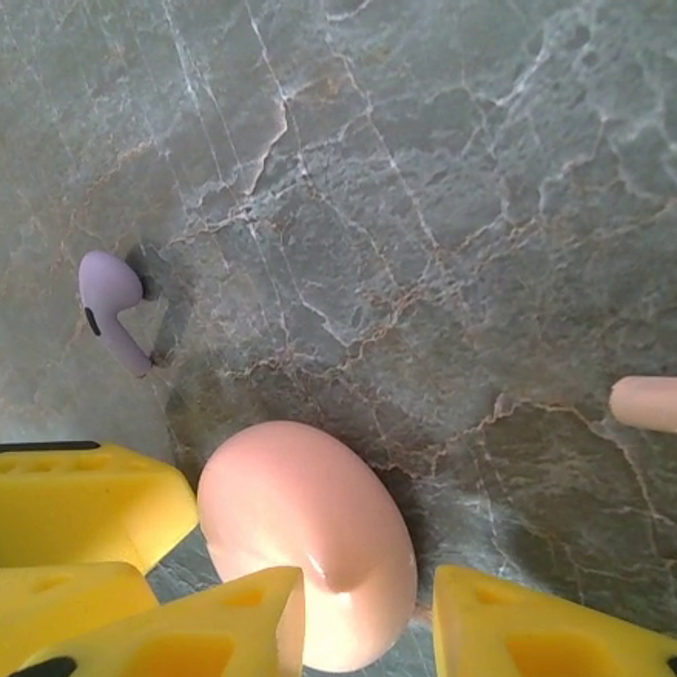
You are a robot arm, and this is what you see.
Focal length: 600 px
- end effector tip to the lilac earbud near (111, 289) distance (cm): 9.2
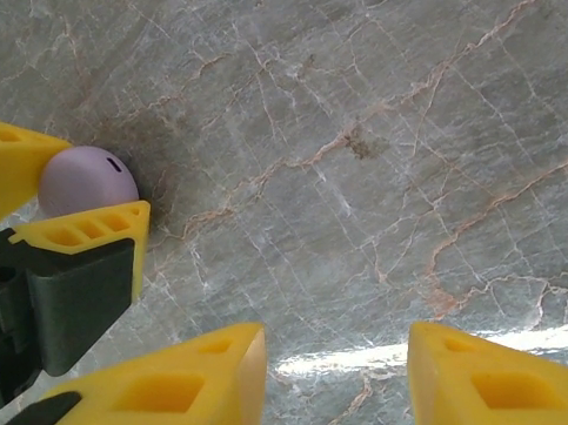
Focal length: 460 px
- end effector tip to the lilac earbud near (84, 179) distance (cm): 15.5
